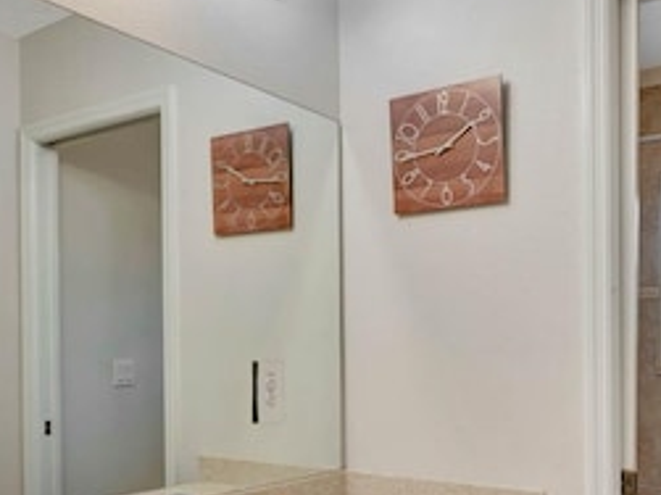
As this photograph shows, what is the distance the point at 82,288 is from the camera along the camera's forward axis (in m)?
1.56

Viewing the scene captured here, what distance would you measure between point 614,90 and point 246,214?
903 mm

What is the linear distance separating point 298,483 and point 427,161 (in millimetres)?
886

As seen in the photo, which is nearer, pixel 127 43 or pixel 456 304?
pixel 127 43

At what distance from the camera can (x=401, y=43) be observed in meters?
2.14

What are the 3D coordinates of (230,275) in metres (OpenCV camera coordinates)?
(-0.25, 0.08, 1.93)

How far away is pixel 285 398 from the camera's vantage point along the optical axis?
200cm

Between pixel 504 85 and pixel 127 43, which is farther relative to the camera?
pixel 504 85

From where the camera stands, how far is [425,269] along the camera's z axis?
2.03 metres

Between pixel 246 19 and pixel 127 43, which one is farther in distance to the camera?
pixel 246 19

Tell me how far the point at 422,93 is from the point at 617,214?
0.58 metres

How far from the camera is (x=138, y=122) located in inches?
66.5

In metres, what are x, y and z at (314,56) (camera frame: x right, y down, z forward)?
(-0.05, -0.50, 2.16)

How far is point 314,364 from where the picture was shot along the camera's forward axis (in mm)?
2082

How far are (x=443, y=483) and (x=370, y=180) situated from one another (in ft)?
2.72

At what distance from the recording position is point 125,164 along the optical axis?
5.50 ft

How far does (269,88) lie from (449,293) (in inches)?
27.0

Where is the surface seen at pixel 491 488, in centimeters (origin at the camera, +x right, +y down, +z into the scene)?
(39, 59, 185)

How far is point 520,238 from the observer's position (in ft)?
6.20

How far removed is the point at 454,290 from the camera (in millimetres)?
1971

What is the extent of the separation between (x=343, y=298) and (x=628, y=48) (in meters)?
0.91
